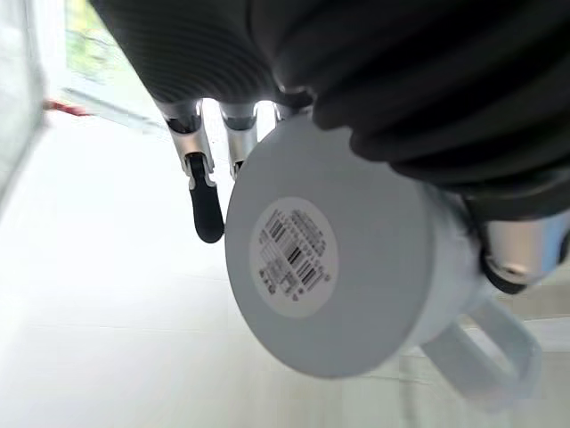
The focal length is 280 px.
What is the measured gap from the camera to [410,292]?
69mm

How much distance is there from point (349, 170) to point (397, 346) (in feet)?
0.160

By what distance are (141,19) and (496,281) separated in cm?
11.5

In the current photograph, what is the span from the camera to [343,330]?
81 mm

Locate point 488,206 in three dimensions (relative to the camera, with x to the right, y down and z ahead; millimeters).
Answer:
(47, -6, 65)

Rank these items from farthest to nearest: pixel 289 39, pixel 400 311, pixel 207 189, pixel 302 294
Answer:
pixel 207 189, pixel 302 294, pixel 400 311, pixel 289 39

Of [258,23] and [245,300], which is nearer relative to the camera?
[258,23]

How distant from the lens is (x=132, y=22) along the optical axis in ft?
0.198

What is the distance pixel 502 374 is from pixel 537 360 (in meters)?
0.020

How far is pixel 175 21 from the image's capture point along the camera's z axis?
0.059 metres

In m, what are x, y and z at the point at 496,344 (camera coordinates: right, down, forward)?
(0.079, 0.044, 0.106)

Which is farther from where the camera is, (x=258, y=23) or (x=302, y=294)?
(x=302, y=294)

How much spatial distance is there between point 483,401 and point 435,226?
0.234 ft

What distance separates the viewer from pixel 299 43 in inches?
1.92

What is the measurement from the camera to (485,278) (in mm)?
86

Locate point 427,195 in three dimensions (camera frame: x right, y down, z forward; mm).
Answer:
(32, -8, 66)

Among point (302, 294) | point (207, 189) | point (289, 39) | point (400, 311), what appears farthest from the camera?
point (207, 189)

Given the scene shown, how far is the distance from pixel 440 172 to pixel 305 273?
4.9 cm

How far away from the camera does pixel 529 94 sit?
0.138 feet

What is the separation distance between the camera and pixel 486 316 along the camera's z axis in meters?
0.108

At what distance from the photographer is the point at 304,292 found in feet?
0.295

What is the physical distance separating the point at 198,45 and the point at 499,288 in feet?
0.360

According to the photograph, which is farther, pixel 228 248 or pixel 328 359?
pixel 228 248
